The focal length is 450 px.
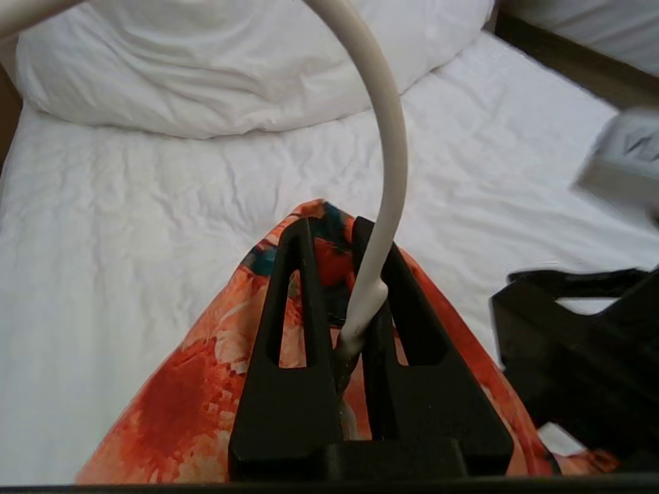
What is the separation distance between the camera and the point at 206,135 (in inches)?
35.88

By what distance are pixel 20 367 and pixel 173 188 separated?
388 millimetres

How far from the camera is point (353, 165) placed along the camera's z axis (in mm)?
807

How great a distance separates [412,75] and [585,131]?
0.344 meters

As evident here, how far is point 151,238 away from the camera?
28.17 inches

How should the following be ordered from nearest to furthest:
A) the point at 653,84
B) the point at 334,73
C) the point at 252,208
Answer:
the point at 252,208 < the point at 334,73 < the point at 653,84

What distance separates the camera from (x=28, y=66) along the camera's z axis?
99.1 cm

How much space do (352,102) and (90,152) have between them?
0.560 metres

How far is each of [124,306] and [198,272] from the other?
0.113 metres

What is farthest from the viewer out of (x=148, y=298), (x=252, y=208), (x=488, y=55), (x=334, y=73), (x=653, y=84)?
(x=653, y=84)

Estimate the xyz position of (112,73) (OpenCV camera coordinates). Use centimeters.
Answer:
(-45.7, -36.5, 90.9)

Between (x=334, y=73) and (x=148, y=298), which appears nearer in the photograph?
(x=148, y=298)

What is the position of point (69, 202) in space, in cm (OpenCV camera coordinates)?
(-48.5, -8.4, 79.9)

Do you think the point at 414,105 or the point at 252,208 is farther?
the point at 414,105

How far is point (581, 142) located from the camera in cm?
78.0

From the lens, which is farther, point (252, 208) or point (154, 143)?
point (154, 143)

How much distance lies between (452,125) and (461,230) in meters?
0.279

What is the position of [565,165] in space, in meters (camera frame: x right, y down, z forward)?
(0.373, -0.128, 0.739)

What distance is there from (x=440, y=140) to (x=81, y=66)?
75.9 cm

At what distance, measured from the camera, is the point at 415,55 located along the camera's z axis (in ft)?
3.070

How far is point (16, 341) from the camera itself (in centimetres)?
58.1

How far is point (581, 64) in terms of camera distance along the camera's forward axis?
1.680 meters

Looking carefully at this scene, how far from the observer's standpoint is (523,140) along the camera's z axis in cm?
79.5
